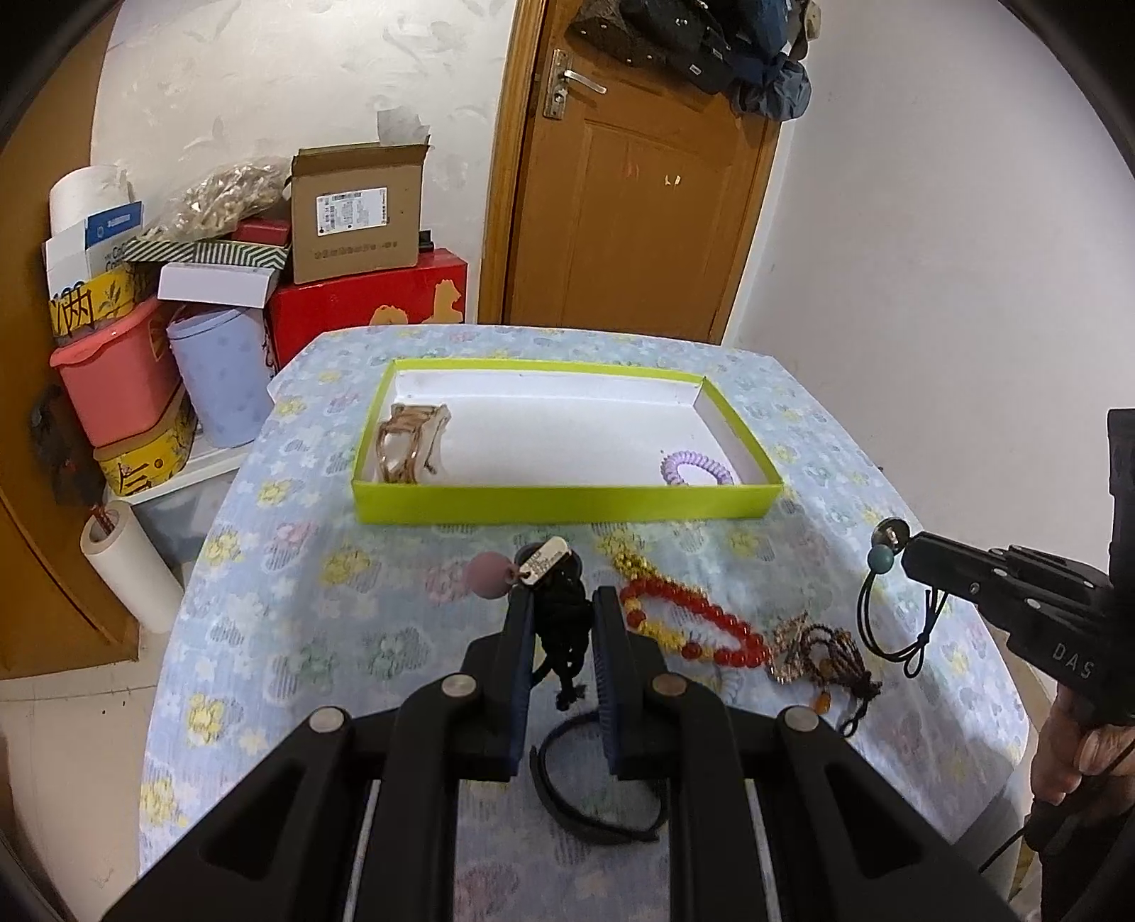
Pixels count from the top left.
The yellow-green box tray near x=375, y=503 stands 26 millimetres high.
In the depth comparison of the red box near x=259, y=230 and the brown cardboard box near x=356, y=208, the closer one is the red box.
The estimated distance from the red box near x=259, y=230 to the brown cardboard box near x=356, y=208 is 181 millimetres.
